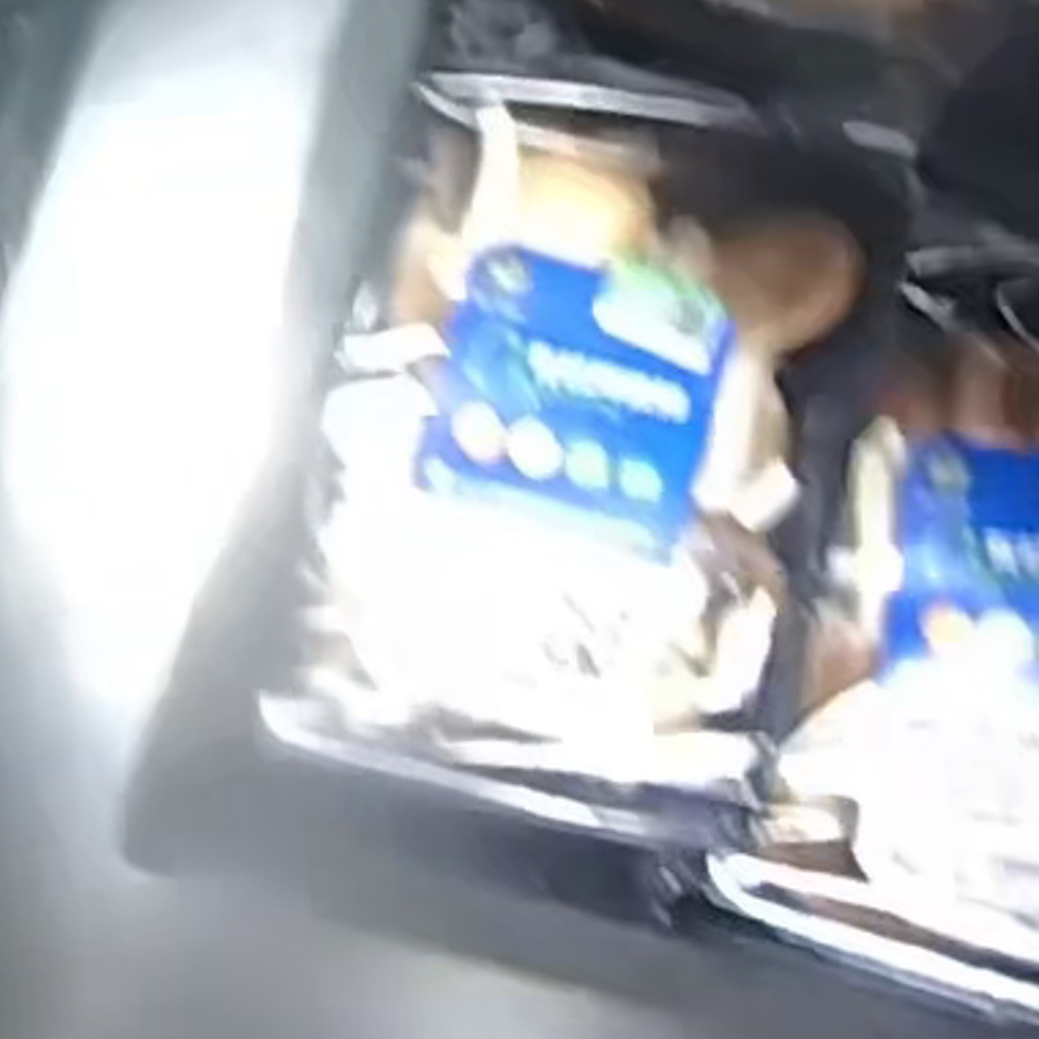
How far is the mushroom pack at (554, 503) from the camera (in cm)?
38.3
